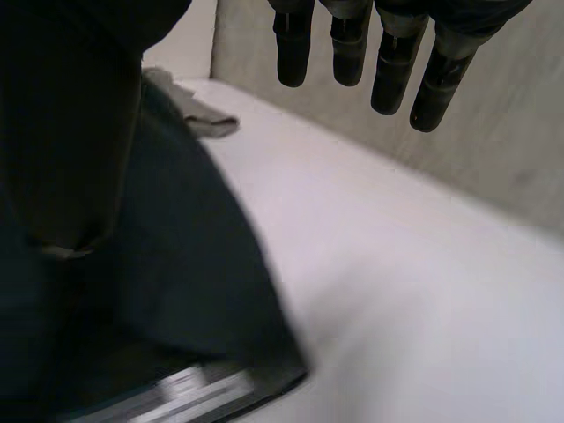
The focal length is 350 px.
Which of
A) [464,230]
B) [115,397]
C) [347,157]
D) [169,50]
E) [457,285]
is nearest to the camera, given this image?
[115,397]

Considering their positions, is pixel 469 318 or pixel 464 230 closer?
pixel 469 318

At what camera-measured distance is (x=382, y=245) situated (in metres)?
0.428

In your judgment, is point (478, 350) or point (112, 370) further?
point (478, 350)

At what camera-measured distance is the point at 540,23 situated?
49.7cm

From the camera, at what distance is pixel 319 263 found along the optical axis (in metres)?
0.372

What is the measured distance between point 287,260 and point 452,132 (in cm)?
43.3

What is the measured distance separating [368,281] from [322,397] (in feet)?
0.481

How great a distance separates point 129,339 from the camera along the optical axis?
246 mm

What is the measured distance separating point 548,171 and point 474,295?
0.992 feet

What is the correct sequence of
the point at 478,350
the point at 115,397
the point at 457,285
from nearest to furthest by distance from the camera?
the point at 115,397, the point at 478,350, the point at 457,285

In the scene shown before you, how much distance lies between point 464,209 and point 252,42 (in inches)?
24.34

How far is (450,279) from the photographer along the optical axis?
398 mm

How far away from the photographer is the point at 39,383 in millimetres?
211

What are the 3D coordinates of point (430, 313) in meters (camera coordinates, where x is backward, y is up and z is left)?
(-0.343, -0.104, -0.151)

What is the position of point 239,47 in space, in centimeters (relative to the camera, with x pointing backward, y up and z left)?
(-88.2, 41.2, 10.1)

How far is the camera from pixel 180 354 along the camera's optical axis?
0.248 m

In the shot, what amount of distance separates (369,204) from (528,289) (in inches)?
8.65

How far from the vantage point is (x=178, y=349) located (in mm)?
250

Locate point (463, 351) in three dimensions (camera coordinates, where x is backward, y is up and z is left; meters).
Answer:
(-0.310, -0.128, -0.166)

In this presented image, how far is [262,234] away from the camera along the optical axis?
394mm

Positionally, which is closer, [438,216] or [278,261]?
[278,261]

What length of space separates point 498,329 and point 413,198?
262 millimetres
